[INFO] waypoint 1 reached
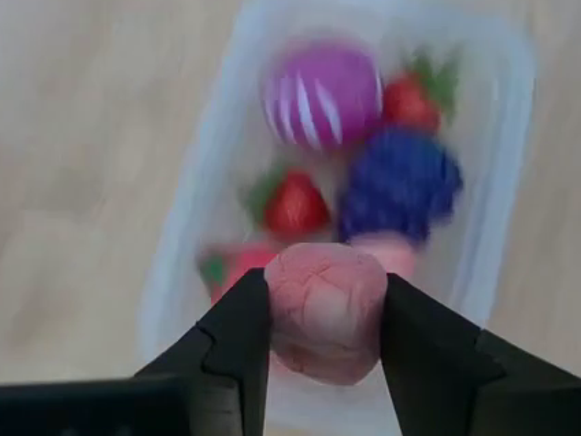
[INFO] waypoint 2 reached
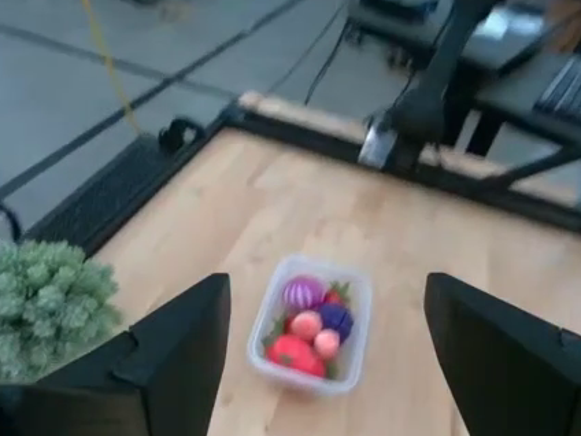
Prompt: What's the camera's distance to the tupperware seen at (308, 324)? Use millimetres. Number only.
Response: 498

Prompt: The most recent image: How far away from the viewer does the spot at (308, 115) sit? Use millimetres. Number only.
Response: 963

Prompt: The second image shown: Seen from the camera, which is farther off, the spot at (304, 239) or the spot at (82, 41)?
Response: spot at (82, 41)

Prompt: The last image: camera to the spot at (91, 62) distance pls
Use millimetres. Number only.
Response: 2875

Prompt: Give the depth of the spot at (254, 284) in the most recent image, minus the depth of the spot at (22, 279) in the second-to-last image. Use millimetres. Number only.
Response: 379

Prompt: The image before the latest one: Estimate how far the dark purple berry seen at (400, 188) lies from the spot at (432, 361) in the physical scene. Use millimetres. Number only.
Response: 112

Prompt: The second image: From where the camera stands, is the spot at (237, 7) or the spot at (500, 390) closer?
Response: spot at (500, 390)

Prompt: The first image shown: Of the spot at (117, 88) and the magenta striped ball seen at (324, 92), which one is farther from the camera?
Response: spot at (117, 88)

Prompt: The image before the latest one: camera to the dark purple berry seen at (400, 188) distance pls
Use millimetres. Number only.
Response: 176

